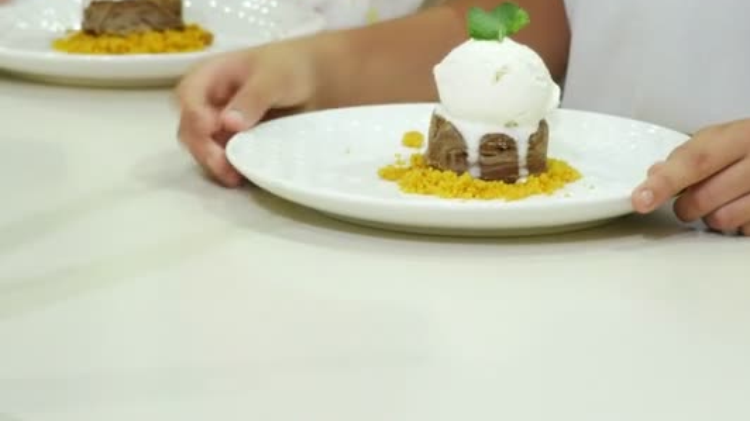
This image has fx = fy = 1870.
**Question:** is the ice cream melting over cake at (495, 95) thinner than 4 centimetres across
**Answer:** No.

**Question:** How long is the dessert plate at (375, 138) in reality? A rough figure will do. Write numbers in words.
**Answer:** Twenty-five centimetres.

**Question:** Distance between the ice cream melting over cake at (495, 95) and the dessert plate at (375, 138) please
A rough figure will do. Write numbers in words.
**Answer:** Thirteen centimetres.

**Question:** narrower than 5 centimetres, the dessert on plate at (488, 118)?
**Answer:** No.

**Question:** How much length does the ice cream melting over cake at (495, 95) have? A rough figure will do. Write numbers in words.
**Answer:** Nine centimetres.

**Question:** Can you tell how far the ice cream melting over cake at (495, 95) is from the camera? A rough figure will do. Write numbers in words.
**Answer:** One hundred centimetres.

